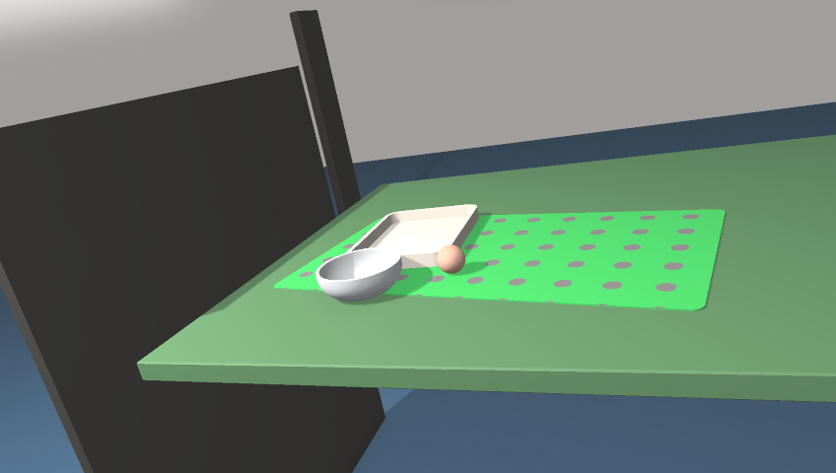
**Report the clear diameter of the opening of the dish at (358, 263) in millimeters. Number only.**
111

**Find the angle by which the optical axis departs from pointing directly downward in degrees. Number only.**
72

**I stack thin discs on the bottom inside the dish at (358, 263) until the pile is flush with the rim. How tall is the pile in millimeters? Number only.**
35

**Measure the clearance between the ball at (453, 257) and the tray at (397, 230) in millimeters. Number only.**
18

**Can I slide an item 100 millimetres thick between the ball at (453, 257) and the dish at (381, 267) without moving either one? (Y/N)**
N

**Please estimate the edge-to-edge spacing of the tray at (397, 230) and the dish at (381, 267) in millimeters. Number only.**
7

